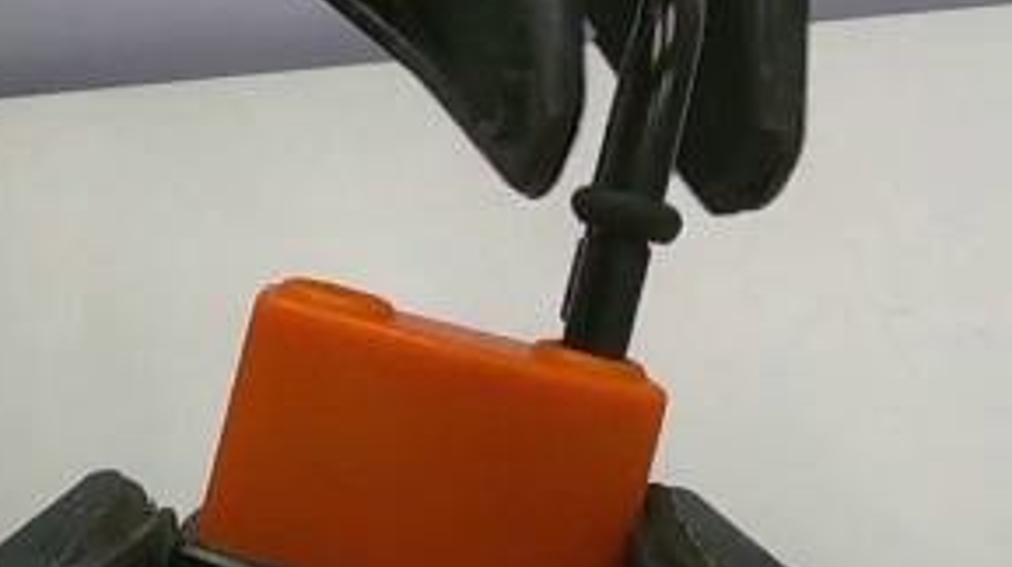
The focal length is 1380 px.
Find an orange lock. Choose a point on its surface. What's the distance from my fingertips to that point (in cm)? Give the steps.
Where the fingertips would meet: at (391, 511), depth ~ 14.9 cm
Orange lock: at (428, 463), depth ~ 13.0 cm
Forward = object depth - fingertip depth = 13.0 - 14.9 = -1.9 cm
Right of the fingertips ~ 0.4 cm
Down from the fingertips ~ -0.7 cm
Total distance = sqrt(forward**2 + right**2 + down**2) = sqrt((-1.9)**2 + 0.4**2 + (-0.7)**2) = 2.1 cm
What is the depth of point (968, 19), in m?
0.815
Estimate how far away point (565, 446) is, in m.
0.130
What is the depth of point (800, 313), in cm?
60.3
